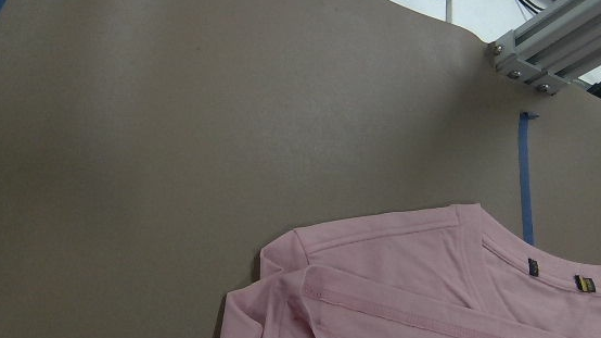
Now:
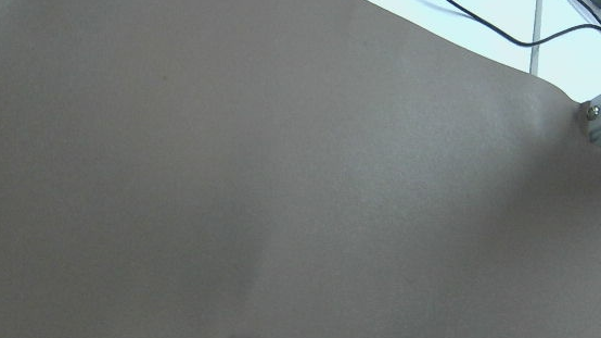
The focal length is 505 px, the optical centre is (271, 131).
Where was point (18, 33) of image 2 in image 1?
[82, 21]
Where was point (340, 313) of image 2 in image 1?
[345, 204]
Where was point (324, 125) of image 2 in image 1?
[316, 75]
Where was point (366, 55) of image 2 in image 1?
[337, 19]
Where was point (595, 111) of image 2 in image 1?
[499, 49]
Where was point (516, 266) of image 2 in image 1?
[454, 163]
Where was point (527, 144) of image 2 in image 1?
[454, 76]
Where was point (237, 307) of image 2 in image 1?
[278, 206]
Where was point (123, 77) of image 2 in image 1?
[167, 50]
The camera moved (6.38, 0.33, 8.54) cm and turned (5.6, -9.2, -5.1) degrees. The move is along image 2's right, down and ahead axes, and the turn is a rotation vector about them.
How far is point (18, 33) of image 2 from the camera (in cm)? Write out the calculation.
In image 1: (82, 21)
Lens distortion: small
Without the rotation = (82, 21) rotated by (-5.6, 9.2, 5.1) degrees = (180, 64)
Parallax in x = 180 - 18 = 162 px
Pixels from centre = 180 - 271 = -91 px
Depth = (focal length · move right - pixels from centre · move ahead) / parallax = (505 · 6.38 - (-91) · 8.54) / 162 = (3221.9 - (-777.14)) / 162 = 3999.04 / 162 = 24.7 cm
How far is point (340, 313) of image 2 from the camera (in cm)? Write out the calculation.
In image 1: (345, 204)
Lens distortion: small
Without the rotation = (345, 204) rotated by (-5.6, 9.2, 5.1) degrees = (423, 269)
Parallax in x = 423 - 340 = 83 px
Pixels from centre = 423 - 271 = 152 px
Depth = (focal length · move right - pixels from centre · move ahead) / parallax = (505 · 6.38 - 152 · 8.54) / 83 = (3221.9 - 1298.08) / 83 = 1923.82 / 83 = 23.2 cm
